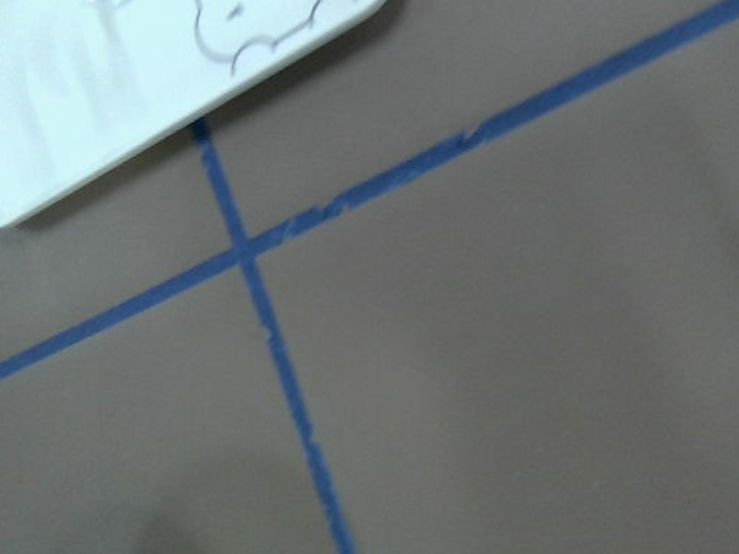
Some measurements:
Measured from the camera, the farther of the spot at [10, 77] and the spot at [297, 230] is the spot at [10, 77].
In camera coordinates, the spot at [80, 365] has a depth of 39.3 cm.
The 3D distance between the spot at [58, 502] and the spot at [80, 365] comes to 8.4 cm.
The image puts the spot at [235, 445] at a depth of 35.7 cm.
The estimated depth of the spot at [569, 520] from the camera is 29.7 cm.
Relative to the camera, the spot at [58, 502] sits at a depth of 40.1 cm.
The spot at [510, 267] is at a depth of 30.2 cm.
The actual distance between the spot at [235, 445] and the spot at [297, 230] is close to 12.0 cm.
